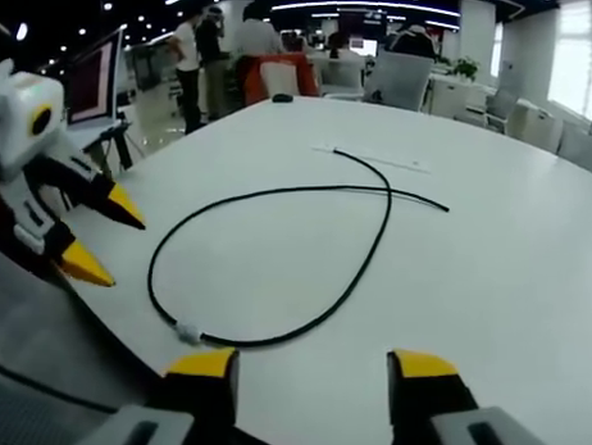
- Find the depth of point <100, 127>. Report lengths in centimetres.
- 51.4 centimetres
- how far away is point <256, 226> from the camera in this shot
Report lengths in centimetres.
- 41.5 centimetres
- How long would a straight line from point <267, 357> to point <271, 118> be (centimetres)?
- 83.6 centimetres
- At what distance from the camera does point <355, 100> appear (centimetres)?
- 162.8 centimetres
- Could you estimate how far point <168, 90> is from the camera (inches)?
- 173.1 inches
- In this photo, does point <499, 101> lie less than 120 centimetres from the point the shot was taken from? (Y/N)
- N
